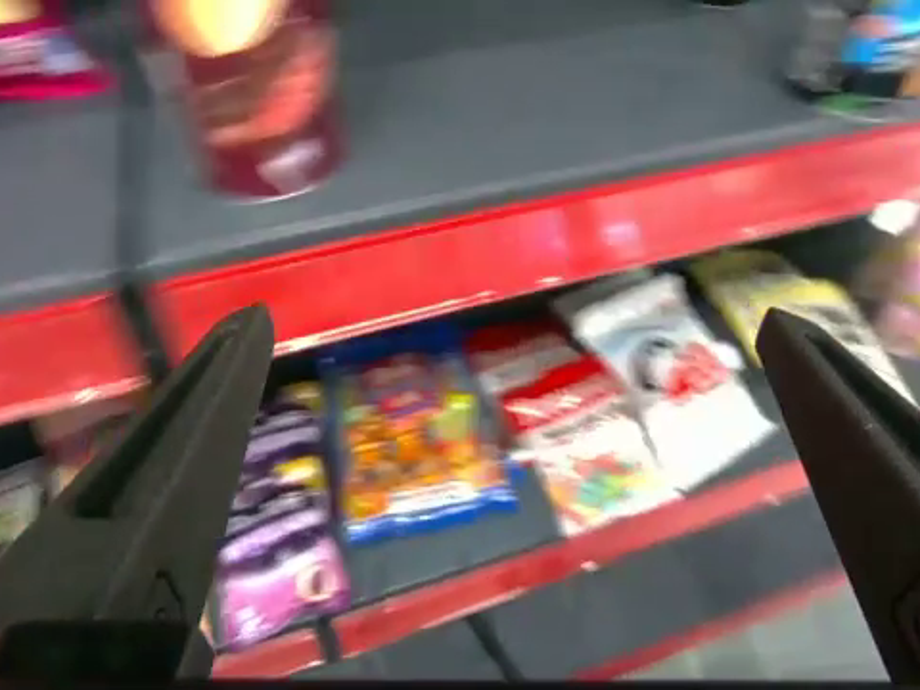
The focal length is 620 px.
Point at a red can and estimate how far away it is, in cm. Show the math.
Position in the image: (253, 45)
Endpoints: (185, 101), (333, 94)
Size in pixels = sqrt((333 - 185)**2 + (101 - 94)**2) = 148 px
Actual size ~ 5.6 cm
Distance from the camera = focal length * actual size / size in pixels = 620 * 5.6 / 148 = 23.5 cm
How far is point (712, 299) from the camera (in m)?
0.805
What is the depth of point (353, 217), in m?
0.246
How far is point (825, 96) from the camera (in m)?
0.311
